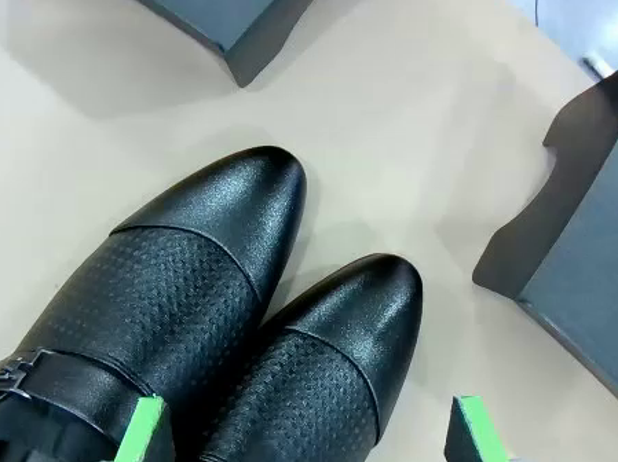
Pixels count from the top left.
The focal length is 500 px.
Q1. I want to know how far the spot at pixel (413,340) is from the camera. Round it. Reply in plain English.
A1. Depth: 24 centimeters.

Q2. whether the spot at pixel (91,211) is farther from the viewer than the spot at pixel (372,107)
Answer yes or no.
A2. No

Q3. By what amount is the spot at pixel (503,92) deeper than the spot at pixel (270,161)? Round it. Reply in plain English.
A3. About 8 centimeters.

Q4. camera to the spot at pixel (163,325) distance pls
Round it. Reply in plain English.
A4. It's about 19 centimeters away.

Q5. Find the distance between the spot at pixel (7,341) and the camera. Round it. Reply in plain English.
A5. Around 23 centimeters.

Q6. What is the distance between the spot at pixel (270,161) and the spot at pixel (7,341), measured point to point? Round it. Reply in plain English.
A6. About 17 centimeters, straight-line.

